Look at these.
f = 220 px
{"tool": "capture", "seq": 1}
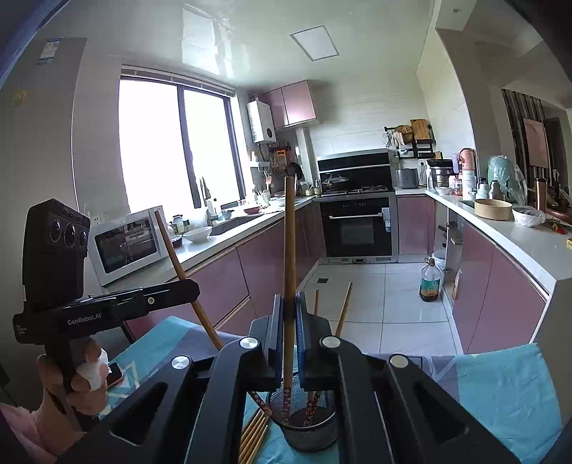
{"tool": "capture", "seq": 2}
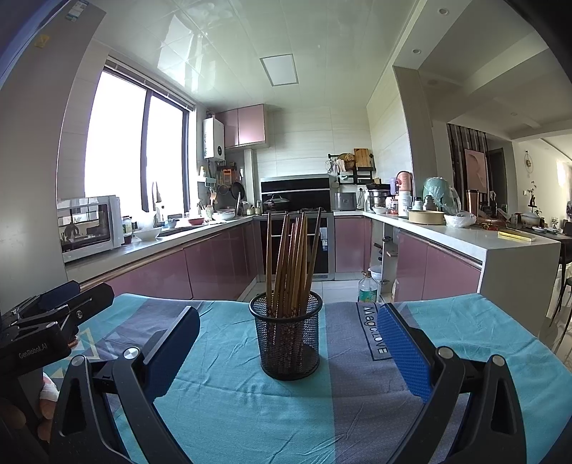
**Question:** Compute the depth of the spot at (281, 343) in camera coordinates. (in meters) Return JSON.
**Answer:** {"value_m": 0.227}

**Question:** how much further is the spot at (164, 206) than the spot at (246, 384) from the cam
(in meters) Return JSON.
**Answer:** {"value_m": 1.335}

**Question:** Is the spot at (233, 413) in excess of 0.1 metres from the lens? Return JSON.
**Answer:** {"value": true}

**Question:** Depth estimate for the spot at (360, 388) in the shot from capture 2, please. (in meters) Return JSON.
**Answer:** {"value_m": 0.206}

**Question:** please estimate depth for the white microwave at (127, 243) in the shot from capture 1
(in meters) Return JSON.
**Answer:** {"value_m": 0.743}

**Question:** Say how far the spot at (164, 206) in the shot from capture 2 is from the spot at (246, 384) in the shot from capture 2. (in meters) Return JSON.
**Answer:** {"value_m": 1.713}

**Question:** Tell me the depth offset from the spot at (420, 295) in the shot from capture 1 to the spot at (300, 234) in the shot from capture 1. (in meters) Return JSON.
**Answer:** {"value_m": 0.616}

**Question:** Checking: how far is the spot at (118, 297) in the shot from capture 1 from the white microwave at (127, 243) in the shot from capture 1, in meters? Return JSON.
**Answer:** {"value_m": 0.855}

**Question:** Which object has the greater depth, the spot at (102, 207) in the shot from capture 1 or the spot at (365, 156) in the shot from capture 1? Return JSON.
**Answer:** {"value": "spot at (365, 156) in the shot from capture 1"}

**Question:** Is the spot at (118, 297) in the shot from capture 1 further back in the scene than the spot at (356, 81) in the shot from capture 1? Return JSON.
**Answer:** {"value": false}

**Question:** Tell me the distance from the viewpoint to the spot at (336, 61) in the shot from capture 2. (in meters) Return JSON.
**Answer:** {"value_m": 1.439}

